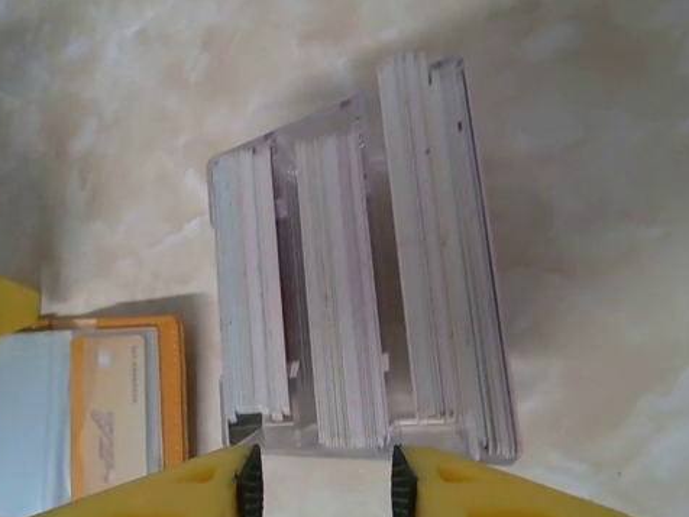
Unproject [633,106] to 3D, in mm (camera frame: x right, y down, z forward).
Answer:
(94, -49, 187)

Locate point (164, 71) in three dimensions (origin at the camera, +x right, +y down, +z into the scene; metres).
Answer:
(-0.091, -0.095, 0.284)

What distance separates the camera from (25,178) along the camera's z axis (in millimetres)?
326

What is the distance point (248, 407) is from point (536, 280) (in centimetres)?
10.4

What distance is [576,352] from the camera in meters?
0.187

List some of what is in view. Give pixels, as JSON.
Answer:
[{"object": "clear stand", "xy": [353, 284]}]

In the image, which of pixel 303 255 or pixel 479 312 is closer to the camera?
pixel 479 312

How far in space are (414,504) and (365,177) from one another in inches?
3.62

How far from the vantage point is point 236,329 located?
177 millimetres

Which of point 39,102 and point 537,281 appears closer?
point 537,281

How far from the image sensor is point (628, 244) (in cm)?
18.4

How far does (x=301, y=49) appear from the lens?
0.248m

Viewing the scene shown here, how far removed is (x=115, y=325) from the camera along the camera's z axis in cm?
26.8

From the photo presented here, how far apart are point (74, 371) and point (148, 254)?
6.8cm

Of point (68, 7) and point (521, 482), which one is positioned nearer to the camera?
point (521, 482)

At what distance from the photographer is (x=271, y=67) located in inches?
10.01

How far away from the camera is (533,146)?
20.0cm

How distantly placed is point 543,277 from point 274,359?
9.4cm
